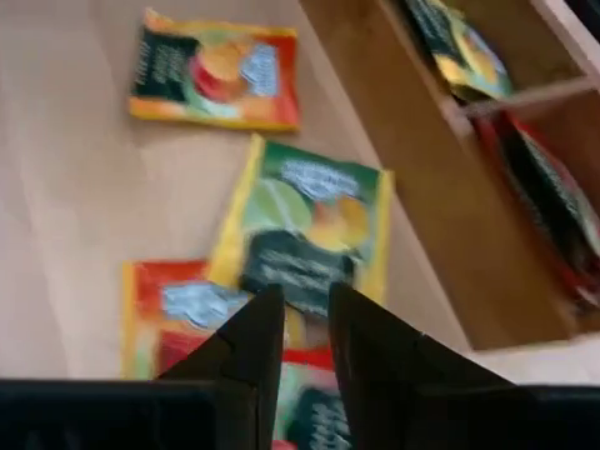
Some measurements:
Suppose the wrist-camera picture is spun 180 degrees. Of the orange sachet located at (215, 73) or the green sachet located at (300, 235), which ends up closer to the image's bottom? the orange sachet
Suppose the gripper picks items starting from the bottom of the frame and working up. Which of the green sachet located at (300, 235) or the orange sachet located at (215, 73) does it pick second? the orange sachet
